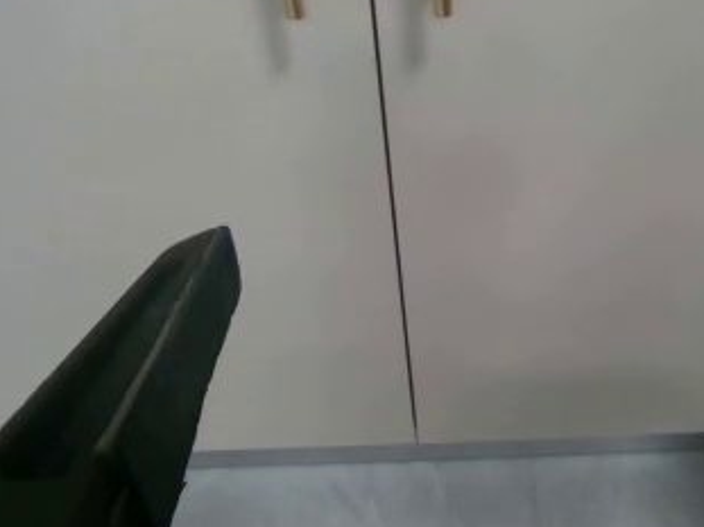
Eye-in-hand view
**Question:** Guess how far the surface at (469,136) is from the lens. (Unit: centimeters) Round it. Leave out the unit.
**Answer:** 45

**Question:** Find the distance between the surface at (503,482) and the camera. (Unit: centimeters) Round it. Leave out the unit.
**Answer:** 74

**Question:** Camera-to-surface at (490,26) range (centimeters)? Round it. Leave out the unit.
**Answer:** 40

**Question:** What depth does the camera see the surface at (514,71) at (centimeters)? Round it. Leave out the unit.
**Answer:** 42

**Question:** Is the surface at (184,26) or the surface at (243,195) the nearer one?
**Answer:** surface at (184,26)

